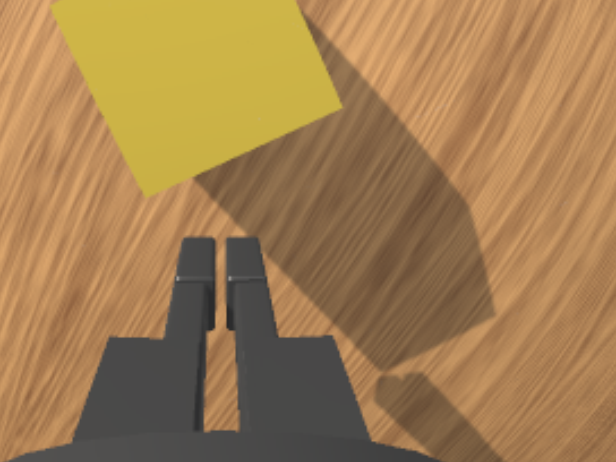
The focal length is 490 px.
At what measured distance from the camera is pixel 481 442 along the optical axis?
0.294 m

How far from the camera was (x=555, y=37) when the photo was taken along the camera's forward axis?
20.6cm

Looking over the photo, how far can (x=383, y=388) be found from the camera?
0.851 feet

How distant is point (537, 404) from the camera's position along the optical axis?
11.45 inches

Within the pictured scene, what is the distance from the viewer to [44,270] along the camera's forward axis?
0.205m

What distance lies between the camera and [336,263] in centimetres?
22.6

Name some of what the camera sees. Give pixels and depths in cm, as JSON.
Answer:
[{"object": "block", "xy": [195, 53], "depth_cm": 12.5}]
